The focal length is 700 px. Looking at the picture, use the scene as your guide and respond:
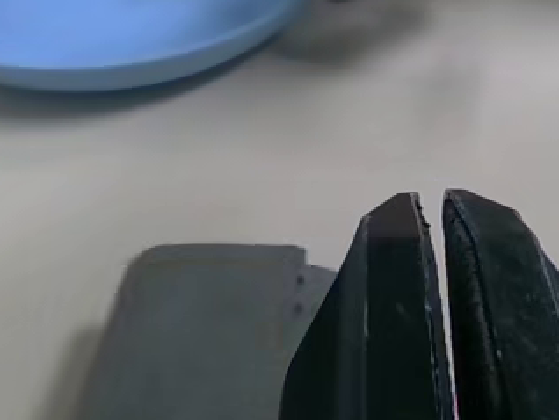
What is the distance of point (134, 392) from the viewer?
15.8cm

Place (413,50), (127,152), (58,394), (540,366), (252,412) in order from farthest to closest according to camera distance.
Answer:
(413,50) > (127,152) > (58,394) > (252,412) > (540,366)

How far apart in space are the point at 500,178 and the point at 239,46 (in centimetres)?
11.5

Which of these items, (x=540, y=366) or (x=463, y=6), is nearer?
(x=540, y=366)

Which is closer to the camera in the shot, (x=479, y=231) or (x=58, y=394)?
(x=479, y=231)

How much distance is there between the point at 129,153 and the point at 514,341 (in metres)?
0.21

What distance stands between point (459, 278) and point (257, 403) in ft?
0.29

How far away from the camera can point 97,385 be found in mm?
161

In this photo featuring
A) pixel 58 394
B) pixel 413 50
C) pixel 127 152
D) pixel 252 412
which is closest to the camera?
pixel 252 412

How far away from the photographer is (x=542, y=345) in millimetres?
64

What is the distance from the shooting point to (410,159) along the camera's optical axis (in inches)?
9.74

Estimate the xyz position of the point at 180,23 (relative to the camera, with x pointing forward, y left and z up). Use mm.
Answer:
(300, 42, 80)

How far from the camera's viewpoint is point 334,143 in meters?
0.25

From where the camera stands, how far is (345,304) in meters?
0.07

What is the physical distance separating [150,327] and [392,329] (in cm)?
11.0

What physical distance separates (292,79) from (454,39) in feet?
0.25

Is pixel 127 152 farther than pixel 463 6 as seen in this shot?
No

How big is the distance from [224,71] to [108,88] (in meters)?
0.05

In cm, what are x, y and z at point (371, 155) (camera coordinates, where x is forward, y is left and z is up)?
(24.9, -3.4, 2.0)

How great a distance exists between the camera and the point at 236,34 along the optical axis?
0.27 metres

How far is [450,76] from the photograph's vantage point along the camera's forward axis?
0.28 metres

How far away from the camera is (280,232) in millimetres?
228

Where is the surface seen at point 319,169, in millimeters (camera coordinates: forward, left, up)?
(246, -14, 14)
